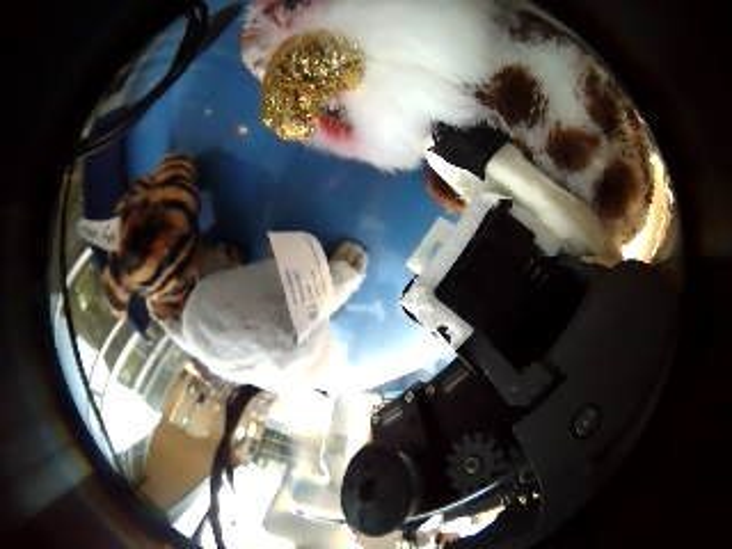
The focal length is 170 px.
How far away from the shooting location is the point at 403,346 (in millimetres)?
171

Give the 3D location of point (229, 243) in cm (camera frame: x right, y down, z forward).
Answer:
(-10.9, -2.1, 11.7)

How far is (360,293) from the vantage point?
13.3cm

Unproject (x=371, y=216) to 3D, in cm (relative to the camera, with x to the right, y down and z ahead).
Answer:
(0.4, -3.1, 9.6)

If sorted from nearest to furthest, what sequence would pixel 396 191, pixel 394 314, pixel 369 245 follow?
pixel 396 191 → pixel 369 245 → pixel 394 314

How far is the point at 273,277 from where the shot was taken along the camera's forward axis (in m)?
0.070

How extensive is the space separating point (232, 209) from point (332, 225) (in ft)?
0.253

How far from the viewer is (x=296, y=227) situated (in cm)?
10.6

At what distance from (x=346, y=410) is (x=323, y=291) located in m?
0.390

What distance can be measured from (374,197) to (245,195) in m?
0.084

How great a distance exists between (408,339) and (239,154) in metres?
0.203

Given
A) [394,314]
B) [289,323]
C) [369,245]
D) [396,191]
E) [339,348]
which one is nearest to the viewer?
[289,323]

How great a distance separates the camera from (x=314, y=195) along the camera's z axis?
0.301 ft

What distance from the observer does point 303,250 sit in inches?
2.71

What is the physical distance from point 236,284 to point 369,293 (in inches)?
3.57

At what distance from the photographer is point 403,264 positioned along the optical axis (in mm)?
112

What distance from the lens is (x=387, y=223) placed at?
0.097 meters

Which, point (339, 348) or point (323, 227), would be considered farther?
point (339, 348)

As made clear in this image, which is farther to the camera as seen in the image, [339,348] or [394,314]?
[339,348]

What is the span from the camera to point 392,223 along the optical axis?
0.097 meters

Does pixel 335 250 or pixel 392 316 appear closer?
pixel 335 250

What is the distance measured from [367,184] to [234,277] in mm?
79

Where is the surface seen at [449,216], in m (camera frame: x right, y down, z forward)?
(0.048, -0.031, 0.090)
